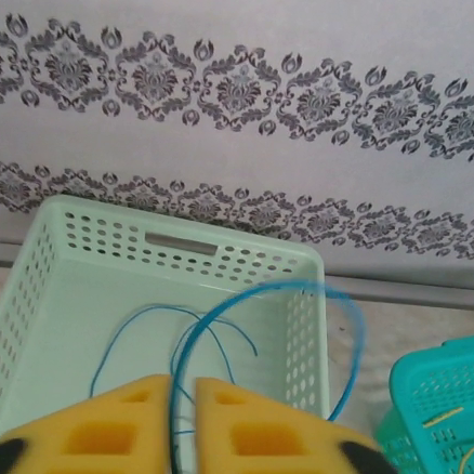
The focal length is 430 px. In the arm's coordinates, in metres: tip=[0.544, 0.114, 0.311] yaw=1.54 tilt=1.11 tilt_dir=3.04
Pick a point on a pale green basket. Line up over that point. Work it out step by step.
Pale green basket: pixel (36, 292)
Going straight down, the gripper lands: below the image
Error right in the image ≈ -0.094 m
Error up in the image ≈ 0.164 m
Image right, in the arm's axes = (cos(yaw), sin(yaw)) = (cos(1.54), sin(1.54)) = (0.031, 1.000)
Image up, in the arm's axes = (-sin(yaw), cos(yaw)) = (-1.000, 0.031)
Move = error right · image right + error up · image up = -0.094 · (0.031, 1.000) + 0.164 · (-1.000, 0.031) = (-0.167, -0.089) m
Target = tip + move = (0.544, 0.114) + (-0.167, -0.089) = (0.377, 0.025) m
Distance to move = √((-0.167)² + (-0.089)²) = 0.189 m
Lined up before moving (within 0.02 m)? 0.189 ≥ 0.02, so no
